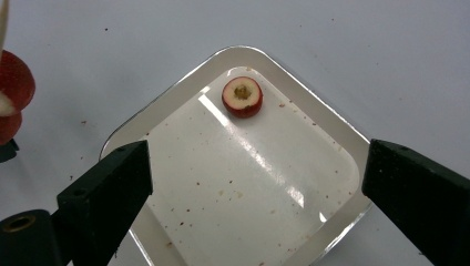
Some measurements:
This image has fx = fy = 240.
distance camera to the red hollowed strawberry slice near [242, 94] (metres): 0.174
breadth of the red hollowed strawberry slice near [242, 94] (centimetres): 2.7
